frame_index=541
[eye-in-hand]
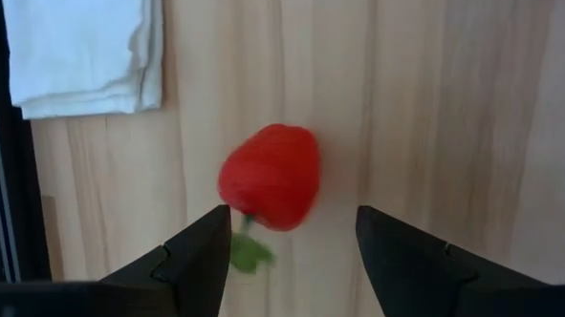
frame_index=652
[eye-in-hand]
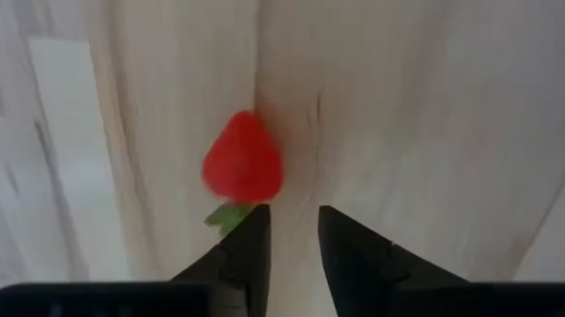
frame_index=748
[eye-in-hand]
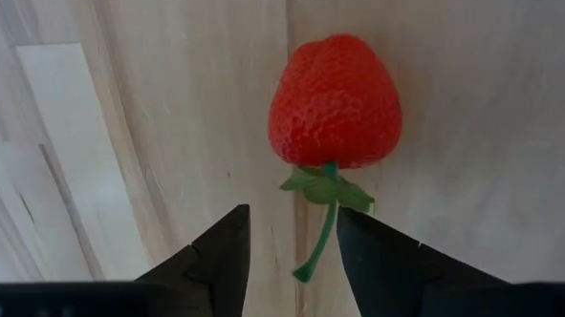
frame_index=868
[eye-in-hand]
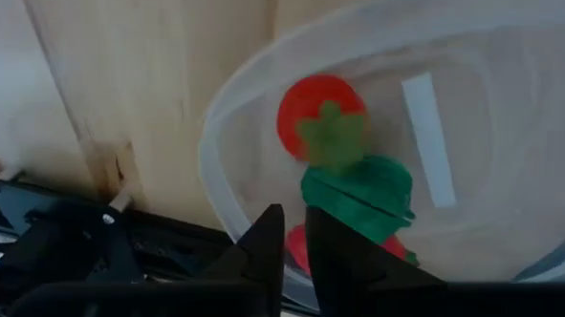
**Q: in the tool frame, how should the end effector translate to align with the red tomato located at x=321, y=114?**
About 1.5 cm to the right and 3.0 cm up.

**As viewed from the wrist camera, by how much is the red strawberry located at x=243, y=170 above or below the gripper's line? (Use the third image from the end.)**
Looks like 0.6 cm up.

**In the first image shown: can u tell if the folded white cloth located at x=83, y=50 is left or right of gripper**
Left, judging by the image.

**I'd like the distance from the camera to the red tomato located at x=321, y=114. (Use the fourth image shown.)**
Estimated at 14.0 cm.

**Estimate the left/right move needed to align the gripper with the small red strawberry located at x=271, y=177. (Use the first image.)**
Estimate: 0.8 cm to the left.

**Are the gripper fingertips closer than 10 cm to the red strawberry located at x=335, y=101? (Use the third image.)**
Yes.

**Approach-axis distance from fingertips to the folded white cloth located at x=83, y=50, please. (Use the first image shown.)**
Approx. 8.8 cm.

